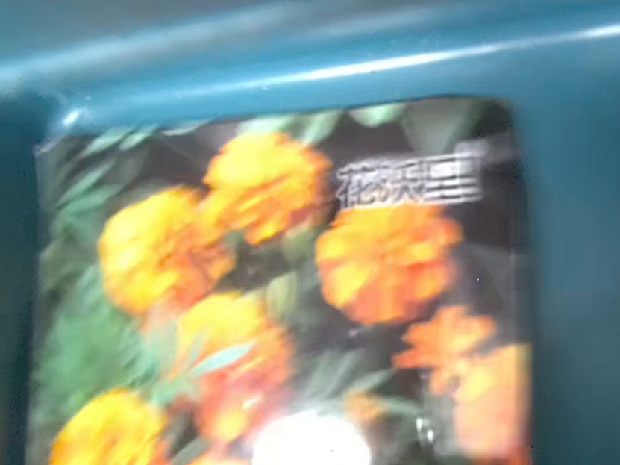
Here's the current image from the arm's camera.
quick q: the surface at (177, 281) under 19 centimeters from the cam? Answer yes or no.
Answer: yes
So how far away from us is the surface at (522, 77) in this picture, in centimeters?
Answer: Roughly 9.6 centimeters.
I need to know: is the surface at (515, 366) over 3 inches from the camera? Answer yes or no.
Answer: yes
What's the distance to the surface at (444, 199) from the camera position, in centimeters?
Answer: Around 10.4 centimeters.
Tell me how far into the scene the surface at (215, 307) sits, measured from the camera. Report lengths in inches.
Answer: About 4.9 inches.
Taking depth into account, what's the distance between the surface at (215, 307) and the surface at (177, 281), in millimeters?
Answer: About 12 millimeters, straight-line.
